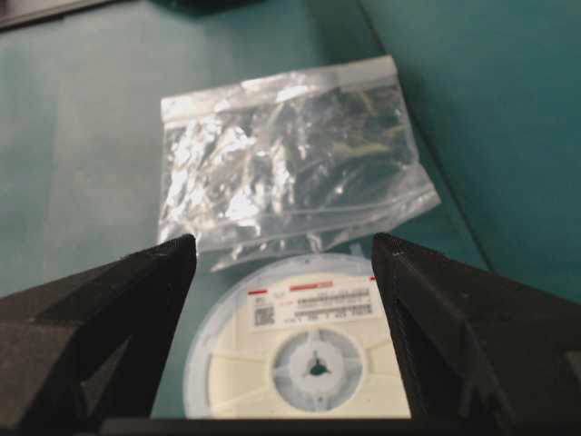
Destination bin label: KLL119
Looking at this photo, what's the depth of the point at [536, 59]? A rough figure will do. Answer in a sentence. The depth at the point at [536, 59] is 543 mm.
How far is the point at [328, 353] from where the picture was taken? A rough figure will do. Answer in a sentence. The range from the camera to the point at [328, 353] is 392 mm.
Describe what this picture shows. Two dark gripper fingers are held over a blue-green surface with a clear plastic bag and a pale round reel on it.
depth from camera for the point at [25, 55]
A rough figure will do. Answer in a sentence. From where the picture was taken, the point at [25, 55] is about 676 mm away.
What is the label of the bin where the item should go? Bin KLL119
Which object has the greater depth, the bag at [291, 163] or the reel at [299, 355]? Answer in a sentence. Of the bag at [291, 163] and the reel at [299, 355], the one farther from the camera is the bag.
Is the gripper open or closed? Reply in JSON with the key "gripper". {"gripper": "open"}
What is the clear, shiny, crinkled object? It is a clear plastic bag.
